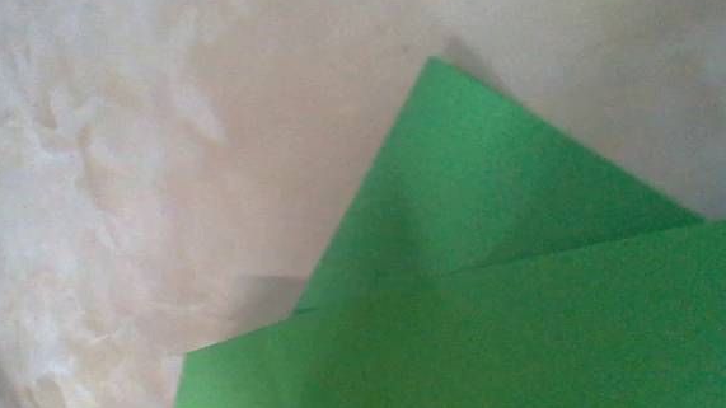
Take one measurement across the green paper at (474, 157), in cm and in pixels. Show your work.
Real size ≈ 2.6 cm
Endpoints: (455, 70), (498, 261)
Apparent size = √((498 - 455)² + (261 - 70)²) = 196 px
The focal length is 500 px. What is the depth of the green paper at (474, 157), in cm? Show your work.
Distance = focal length · real size / apparent size = 500 · 2.6 / 196 = 6.6 cm
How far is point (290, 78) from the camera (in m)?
0.084
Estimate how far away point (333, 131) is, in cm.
8.1
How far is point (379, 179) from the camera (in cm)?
7.6
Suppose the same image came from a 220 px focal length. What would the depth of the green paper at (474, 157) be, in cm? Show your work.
Distance = focal length · real size / apparent size = 220 · 2.6 / 196 = 2.9 cm
